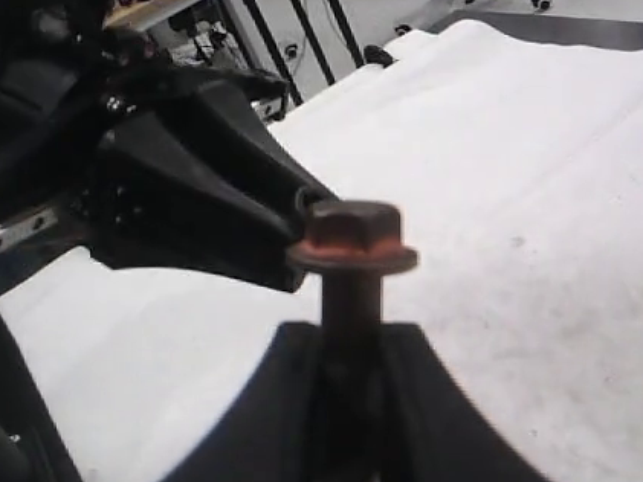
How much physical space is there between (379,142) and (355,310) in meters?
0.65

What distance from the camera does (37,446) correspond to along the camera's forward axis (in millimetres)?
571

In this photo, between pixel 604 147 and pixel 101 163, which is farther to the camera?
pixel 604 147

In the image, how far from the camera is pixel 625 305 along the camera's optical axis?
456mm

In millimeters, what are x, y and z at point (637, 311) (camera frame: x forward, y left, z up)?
(449, -189, -42)

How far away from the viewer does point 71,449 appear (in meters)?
0.56

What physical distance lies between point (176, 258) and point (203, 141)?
0.150 ft

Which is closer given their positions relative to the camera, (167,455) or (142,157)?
(142,157)

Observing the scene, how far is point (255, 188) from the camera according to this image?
270 mm

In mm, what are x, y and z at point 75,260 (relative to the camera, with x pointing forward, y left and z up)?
(809, 259, -19)

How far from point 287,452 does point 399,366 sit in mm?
24

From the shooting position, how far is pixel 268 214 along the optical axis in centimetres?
24.4

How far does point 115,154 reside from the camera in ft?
0.80

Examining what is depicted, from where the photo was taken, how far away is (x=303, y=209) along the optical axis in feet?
0.85

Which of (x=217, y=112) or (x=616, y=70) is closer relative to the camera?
(x=217, y=112)

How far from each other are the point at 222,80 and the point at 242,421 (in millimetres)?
222

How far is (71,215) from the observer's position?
0.26 meters

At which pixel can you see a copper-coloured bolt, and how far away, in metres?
[352,258], 0.109 metres
